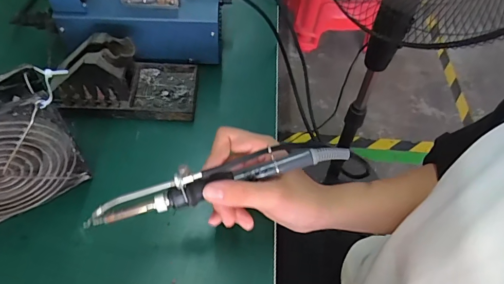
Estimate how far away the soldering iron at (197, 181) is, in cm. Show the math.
Edge pixels: (82, 226), (342, 148)
Actual size across the line of sight ≈ 21.0 cm
Size in the image = √((342 - 82)² + (226 - 148)²) = 271 px
Focal length ≈ 380 px
Distance from the camera = focal length × actual size / size in the image = 380 × 21.0 / 271 = 29.4 cm
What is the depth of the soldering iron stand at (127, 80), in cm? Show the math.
Edge pixels: (50, 82), (197, 93)
Actual size across the line of sight ≈ 16.0 cm
Size in the image = √((197 - 50)² + (93 - 82)²) = 147 px
Distance from the camera = focal length × actual size / size in the image = 380 × 16.0 / 147 = 41.4 cm
